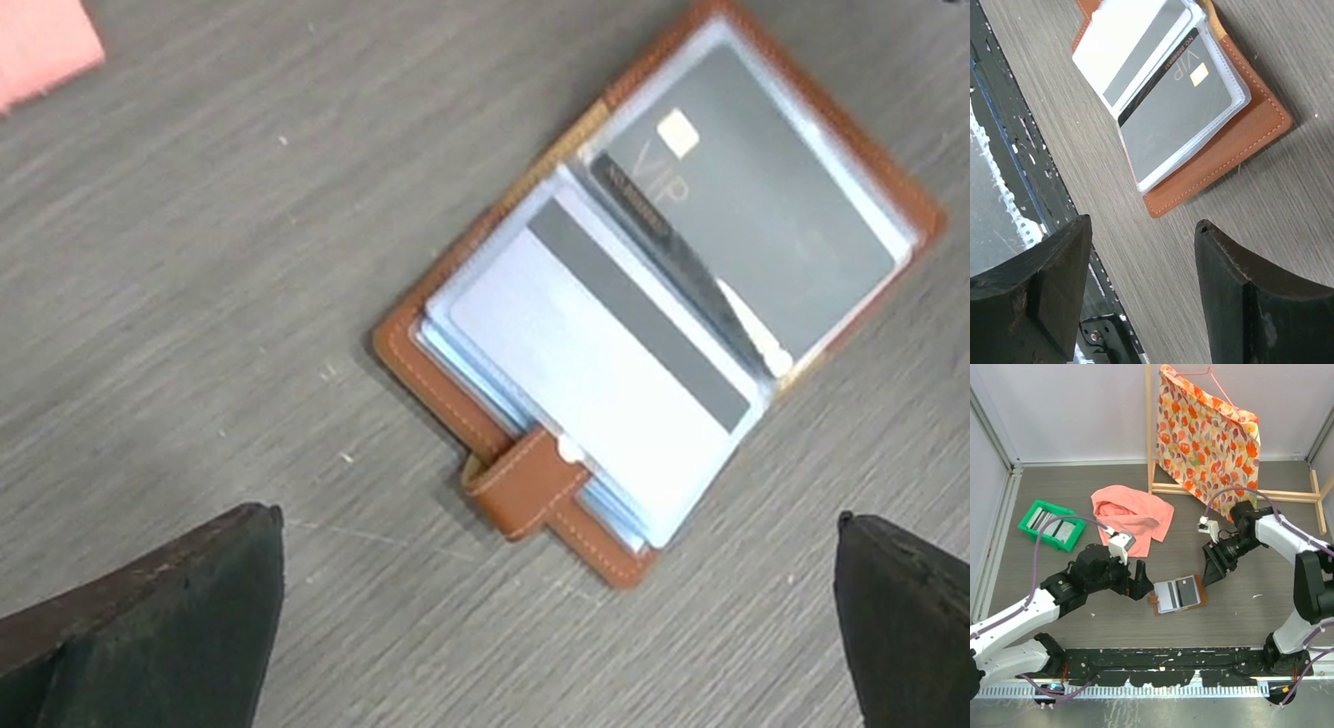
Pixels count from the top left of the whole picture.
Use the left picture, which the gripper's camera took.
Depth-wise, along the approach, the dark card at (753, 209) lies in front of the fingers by 14 cm.
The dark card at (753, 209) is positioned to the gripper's right.
